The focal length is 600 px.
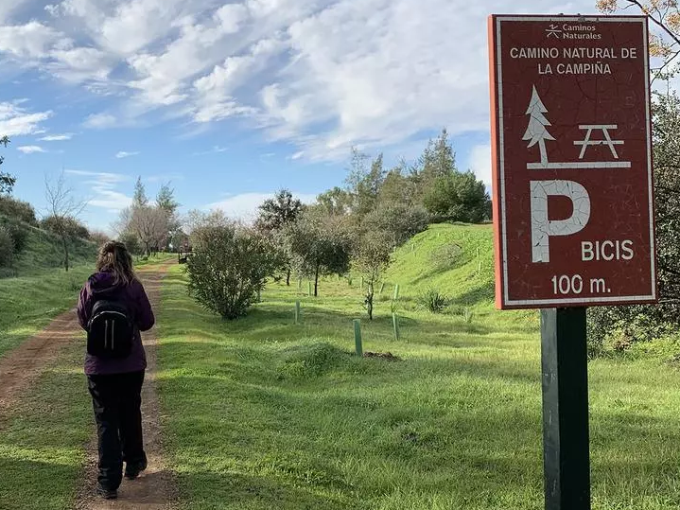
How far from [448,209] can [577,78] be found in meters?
47.0

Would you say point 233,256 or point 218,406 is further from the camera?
point 233,256

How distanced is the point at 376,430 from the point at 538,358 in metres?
5.45

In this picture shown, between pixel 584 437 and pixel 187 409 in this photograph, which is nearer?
pixel 584 437

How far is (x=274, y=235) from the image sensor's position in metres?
30.8

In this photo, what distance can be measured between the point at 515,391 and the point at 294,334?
5.89m

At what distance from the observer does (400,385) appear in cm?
814

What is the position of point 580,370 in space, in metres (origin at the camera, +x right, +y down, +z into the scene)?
(0.82, 0.40, 2.22)

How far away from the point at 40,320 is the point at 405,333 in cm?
888

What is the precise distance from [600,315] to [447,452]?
3.41 m

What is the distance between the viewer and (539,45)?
229cm

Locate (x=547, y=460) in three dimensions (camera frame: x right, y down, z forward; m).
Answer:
(0.72, 0.73, 2.26)

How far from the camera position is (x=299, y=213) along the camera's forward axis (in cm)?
4441

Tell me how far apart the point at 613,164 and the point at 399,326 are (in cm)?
1444

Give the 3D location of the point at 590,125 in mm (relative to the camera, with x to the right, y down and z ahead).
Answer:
(884, -463, 2314)

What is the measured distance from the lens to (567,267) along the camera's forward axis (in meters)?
2.25

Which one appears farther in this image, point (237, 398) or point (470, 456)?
point (237, 398)

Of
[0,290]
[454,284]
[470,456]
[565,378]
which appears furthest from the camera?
[454,284]

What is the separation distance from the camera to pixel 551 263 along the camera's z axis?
7.34 feet

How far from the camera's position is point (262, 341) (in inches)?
484

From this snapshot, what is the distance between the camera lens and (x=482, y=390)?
791cm

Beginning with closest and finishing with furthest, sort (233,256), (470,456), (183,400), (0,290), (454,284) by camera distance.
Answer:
(470,456) → (183,400) → (233,256) → (0,290) → (454,284)

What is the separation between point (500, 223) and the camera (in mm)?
2222
